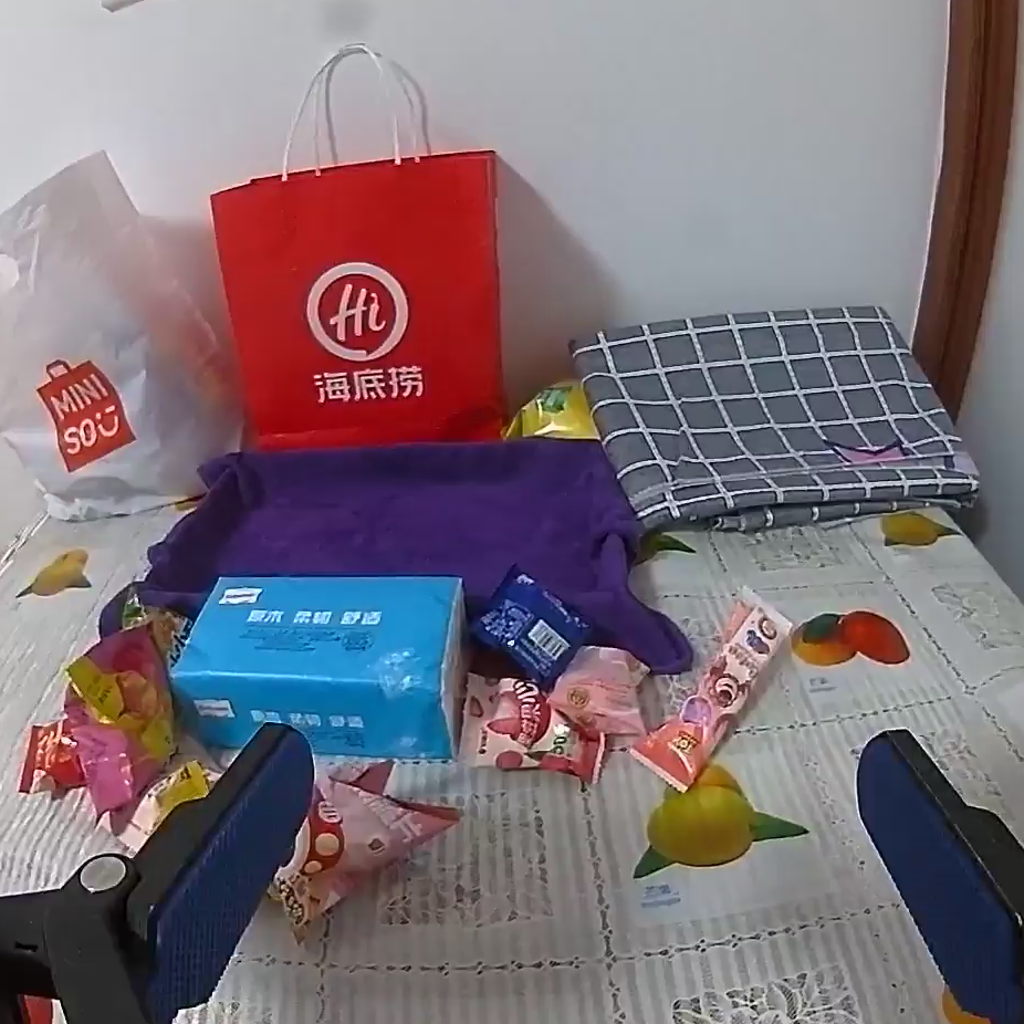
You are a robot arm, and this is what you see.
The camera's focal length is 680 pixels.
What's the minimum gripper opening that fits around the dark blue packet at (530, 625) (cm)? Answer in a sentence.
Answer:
The breadth of the dark blue packet at (530, 625) is about 5.7 centimetres.
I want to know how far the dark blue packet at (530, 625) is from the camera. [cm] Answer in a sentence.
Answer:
The dark blue packet at (530, 625) is at a depth of 37.3 centimetres.
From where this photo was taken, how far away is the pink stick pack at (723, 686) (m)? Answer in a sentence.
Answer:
Looking through the camera, the pink stick pack at (723, 686) is about 0.352 metres away.
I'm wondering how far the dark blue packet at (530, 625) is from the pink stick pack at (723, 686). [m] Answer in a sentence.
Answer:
The Euclidean distance from the pink stick pack at (723, 686) to the dark blue packet at (530, 625) measures 0.110 metres.
